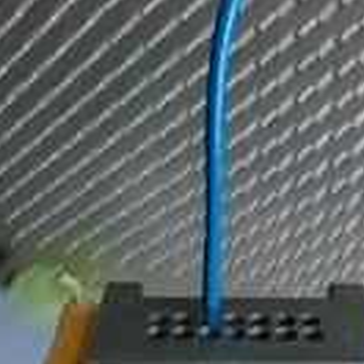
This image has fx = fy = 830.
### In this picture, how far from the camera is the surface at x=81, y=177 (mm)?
I'd say 522 mm.

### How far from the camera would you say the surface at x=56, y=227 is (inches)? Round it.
The camera is 22 in from the surface at x=56, y=227.

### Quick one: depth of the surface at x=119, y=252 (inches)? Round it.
Around 22 in.

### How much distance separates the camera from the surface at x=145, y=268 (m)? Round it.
That's 0.56 m.

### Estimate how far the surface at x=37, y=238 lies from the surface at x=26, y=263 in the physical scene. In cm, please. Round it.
About 3 cm.

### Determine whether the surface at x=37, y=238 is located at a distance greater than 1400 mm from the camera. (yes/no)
no

